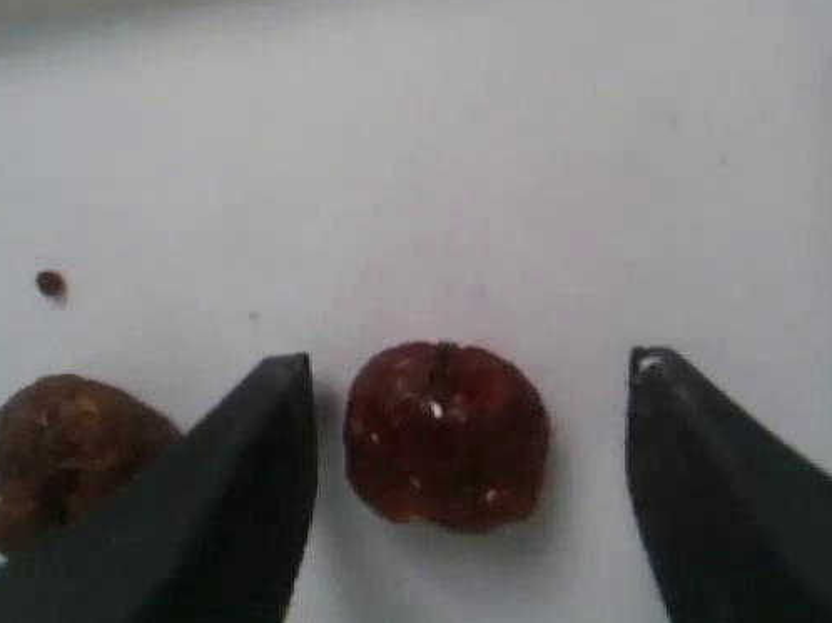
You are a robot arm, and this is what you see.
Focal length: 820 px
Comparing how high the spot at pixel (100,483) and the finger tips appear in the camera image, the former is lower.
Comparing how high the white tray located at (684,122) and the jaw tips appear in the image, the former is higher.
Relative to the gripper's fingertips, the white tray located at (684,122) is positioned 3cm to the right, 4cm up and 1cm forward.
